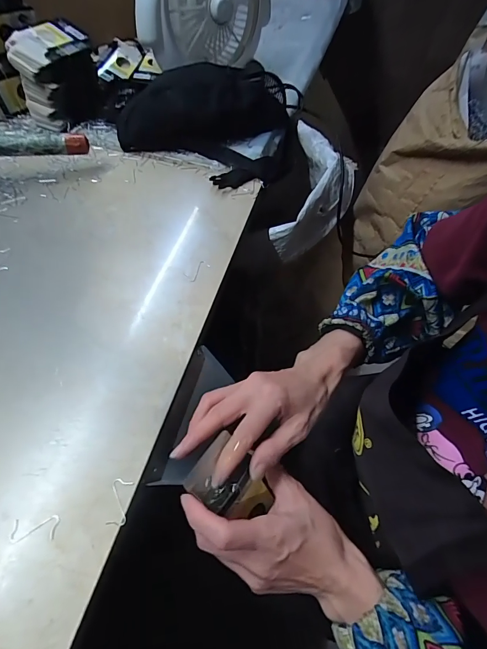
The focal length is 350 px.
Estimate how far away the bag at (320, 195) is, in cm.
60.1
